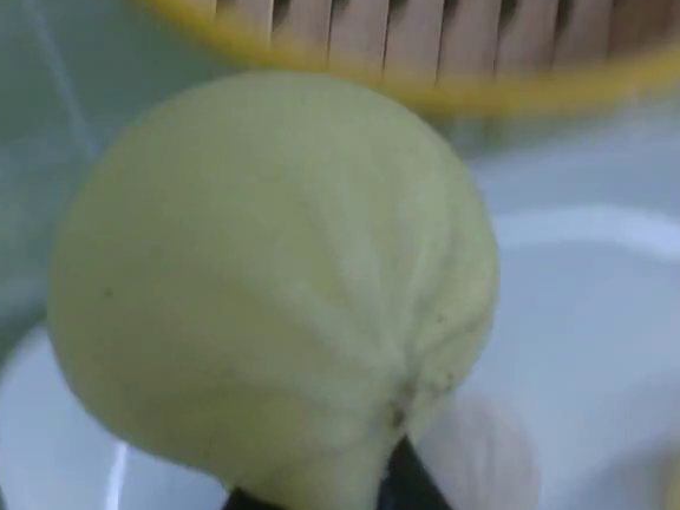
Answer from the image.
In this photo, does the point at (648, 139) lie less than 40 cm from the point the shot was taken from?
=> Yes
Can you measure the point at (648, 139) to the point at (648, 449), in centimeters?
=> 8.5 cm
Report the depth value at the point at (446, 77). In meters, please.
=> 0.266 m
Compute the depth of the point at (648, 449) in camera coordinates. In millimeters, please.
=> 300 mm
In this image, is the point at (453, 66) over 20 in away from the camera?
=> No
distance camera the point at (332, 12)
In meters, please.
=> 0.264 m
